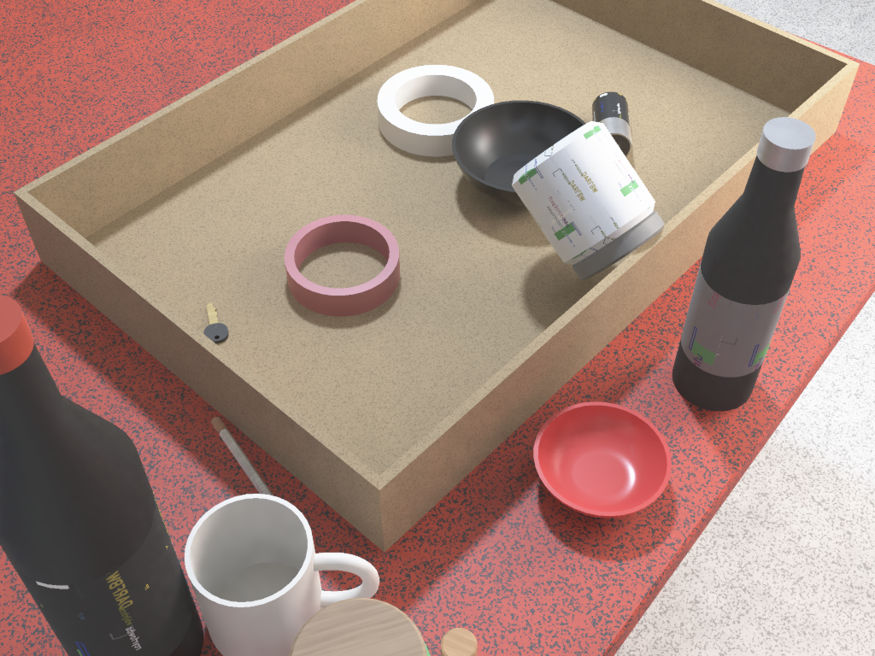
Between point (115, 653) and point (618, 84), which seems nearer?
point (115, 653)

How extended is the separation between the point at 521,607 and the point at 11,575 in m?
0.330

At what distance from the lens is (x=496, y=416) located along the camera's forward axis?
0.716 meters

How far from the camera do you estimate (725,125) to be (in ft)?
3.232

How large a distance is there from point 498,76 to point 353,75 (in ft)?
0.470

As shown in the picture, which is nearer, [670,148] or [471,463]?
[471,463]

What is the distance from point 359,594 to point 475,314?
268mm

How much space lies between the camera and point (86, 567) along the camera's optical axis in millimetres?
506

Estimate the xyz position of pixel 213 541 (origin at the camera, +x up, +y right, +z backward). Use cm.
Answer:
(-12.9, -13.6, -63.6)

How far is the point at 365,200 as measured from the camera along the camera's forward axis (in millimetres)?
917

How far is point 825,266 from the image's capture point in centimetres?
86.8

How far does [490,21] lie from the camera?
110.1cm

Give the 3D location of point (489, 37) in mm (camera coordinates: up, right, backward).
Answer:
(299, 53, -1082)

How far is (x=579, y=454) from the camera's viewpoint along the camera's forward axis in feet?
2.426

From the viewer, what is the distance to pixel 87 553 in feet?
1.636

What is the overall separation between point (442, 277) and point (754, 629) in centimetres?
75.0

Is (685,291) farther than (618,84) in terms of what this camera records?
No
